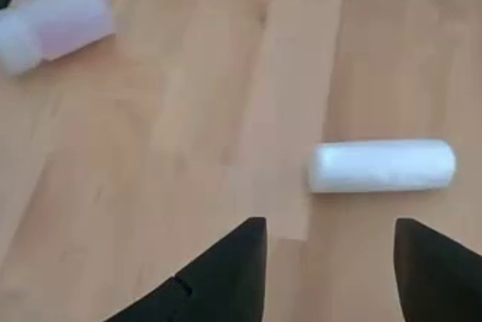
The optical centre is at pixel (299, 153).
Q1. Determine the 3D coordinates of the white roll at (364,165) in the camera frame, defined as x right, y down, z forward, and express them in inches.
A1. (1.4, 0.2, 9.6)

